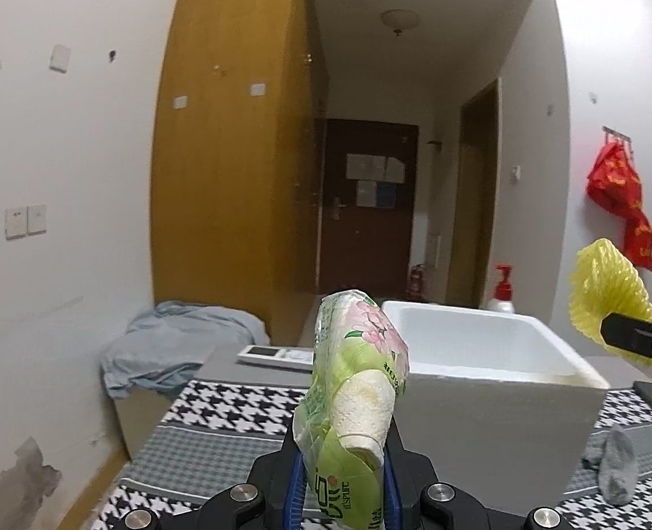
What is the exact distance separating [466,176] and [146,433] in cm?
287.7

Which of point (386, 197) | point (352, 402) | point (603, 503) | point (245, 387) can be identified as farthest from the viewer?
point (386, 197)

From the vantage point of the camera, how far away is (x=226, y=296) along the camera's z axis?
1.551 m

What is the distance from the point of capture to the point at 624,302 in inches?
5.65

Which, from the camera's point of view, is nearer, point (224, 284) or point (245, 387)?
point (245, 387)

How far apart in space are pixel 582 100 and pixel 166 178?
1952mm

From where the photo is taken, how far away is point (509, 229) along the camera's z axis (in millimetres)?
1881

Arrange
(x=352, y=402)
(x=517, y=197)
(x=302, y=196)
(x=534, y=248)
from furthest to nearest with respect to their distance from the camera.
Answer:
1. (x=302, y=196)
2. (x=517, y=197)
3. (x=534, y=248)
4. (x=352, y=402)

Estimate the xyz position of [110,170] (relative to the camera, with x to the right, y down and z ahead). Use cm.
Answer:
(-83.0, -40.9, 115.9)

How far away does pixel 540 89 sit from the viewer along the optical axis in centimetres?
146.1

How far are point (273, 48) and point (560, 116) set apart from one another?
1339mm

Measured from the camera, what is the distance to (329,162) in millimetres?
3948

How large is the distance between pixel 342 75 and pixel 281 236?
2.925 m

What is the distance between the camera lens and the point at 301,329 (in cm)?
281.8

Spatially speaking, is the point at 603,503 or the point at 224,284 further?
the point at 224,284

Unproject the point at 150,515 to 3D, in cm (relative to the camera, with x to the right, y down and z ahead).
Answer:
(-4.3, 5.6, 5.9)

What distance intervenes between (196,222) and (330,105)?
2.953 meters

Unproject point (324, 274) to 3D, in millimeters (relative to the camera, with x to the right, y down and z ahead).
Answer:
(-13, 110, 4138)

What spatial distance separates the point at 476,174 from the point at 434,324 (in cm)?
277.8

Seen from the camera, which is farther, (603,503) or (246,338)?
(246,338)

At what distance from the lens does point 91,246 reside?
1.081 metres

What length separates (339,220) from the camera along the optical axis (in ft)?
13.249

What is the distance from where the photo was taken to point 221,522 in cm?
5.9
